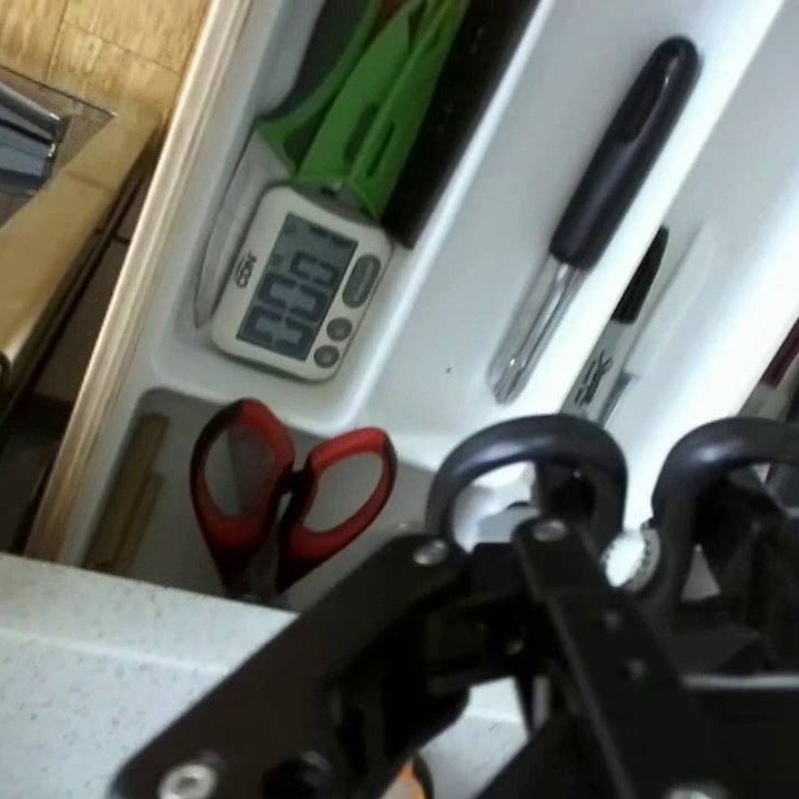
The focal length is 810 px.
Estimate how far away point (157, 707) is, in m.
0.279
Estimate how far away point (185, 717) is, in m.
0.088
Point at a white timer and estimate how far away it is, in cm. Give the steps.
Location: (313, 253)
Edges: (264, 367), (336, 203)
Size in the image = √((336 - 264)² + (367 - 203)²) = 179 px
Physical size ≈ 8.3 cm
Depth = focal length × physical size / size in the image = 810 × 8.3 / 179 = 37.6 cm
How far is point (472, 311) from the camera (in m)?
0.413
